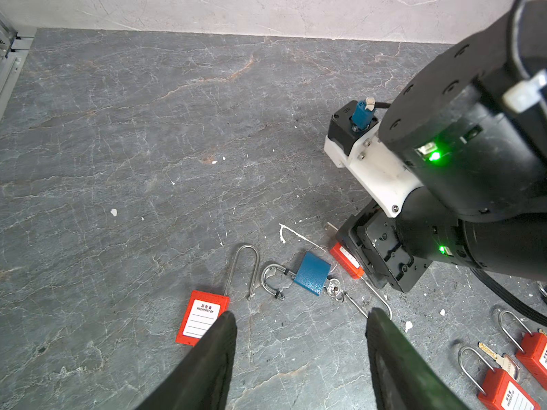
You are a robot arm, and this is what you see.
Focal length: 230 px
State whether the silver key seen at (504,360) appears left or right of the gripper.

Right.

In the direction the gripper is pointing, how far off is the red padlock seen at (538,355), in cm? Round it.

10 centimetres.

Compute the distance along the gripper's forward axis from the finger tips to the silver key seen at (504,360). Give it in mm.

100 millimetres.

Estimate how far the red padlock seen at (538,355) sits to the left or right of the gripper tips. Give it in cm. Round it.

Right 28 centimetres.

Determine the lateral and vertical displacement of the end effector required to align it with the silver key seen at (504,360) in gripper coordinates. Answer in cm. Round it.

Right 25 centimetres, down 21 centimetres.

